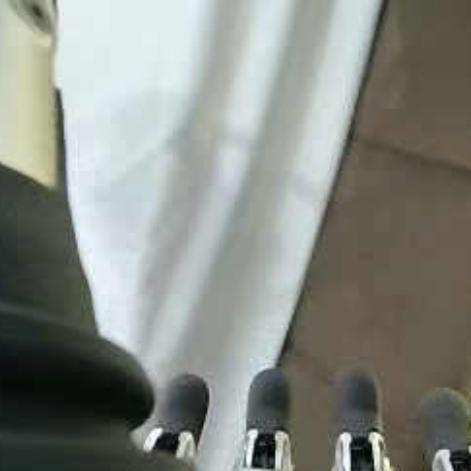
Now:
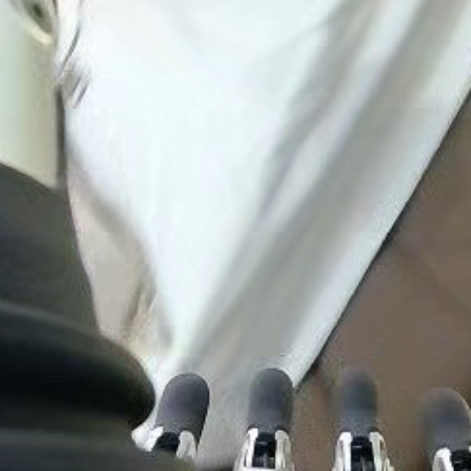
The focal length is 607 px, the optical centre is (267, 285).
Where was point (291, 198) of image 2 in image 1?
[177, 317]
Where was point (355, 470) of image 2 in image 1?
on the gripper
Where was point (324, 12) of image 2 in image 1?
[172, 126]
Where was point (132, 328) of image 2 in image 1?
out of view
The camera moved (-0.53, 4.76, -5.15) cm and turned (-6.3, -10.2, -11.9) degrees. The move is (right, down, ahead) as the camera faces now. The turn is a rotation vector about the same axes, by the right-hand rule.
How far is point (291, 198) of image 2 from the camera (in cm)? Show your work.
Match in image 1: (177, 317)
Lens distortion: small
Corrected for the turn = (177, 317) rotated by (6.3, 10.2, 11.9) degrees = (287, 243)
Shift in y = 243 − 198 = 45 px
Pixels from centre = 243 − 285 = -42 px
Depth = (focal length × move down − pixels from centre × move ahead) / shift = (607 × 4.76 − (-42) × (-5.15)) / 45 = (2889.32 − 216.3) / 45 = 2673.02 / 45 = 59.4 cm
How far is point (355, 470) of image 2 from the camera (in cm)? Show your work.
Match in image 1: it moves with the camera, so can't triangulate
Estimated depth ≈ 18.1 cm
